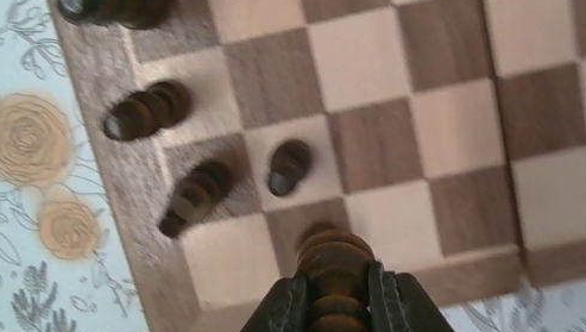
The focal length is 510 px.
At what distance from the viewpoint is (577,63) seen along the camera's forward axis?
163mm

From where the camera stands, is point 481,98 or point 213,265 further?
point 213,265

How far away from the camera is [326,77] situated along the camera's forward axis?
174 mm

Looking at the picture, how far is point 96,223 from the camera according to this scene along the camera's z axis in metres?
0.224

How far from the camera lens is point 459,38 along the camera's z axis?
6.49 inches

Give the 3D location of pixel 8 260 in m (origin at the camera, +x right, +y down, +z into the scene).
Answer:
(-0.121, 0.040, 0.233)

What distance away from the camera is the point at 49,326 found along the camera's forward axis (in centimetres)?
24.0

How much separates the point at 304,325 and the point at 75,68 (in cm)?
13.9

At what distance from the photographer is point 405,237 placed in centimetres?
18.6

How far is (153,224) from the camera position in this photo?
19.5cm

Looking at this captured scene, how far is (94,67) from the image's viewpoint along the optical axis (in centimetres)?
18.2

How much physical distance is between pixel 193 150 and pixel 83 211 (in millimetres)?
69

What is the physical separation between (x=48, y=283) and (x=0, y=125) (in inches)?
2.79

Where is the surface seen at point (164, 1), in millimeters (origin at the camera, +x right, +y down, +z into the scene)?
(-42, -55, 169)

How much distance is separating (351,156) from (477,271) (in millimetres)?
64

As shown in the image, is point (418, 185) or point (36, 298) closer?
point (418, 185)

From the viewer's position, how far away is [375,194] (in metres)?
0.183

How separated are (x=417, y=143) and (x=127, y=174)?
0.344 ft

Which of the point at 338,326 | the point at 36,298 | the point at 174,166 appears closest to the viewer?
the point at 338,326

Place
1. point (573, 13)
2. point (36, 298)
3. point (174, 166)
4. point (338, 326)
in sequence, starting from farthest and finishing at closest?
point (36, 298) > point (174, 166) > point (573, 13) > point (338, 326)

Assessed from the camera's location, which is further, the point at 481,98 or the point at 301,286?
the point at 481,98

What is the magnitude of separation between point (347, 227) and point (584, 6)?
0.365ft

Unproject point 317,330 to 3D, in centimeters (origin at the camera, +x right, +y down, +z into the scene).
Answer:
(0.4, 2.5, 8.1)
